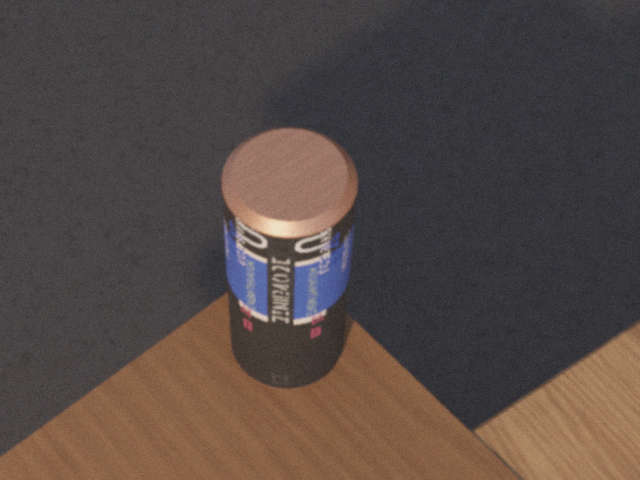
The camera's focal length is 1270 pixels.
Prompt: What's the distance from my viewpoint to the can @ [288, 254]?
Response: 0.49 metres.

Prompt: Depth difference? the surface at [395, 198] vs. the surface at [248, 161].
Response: 1.05 metres.

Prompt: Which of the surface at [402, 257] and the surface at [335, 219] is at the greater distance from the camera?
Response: The surface at [402, 257].

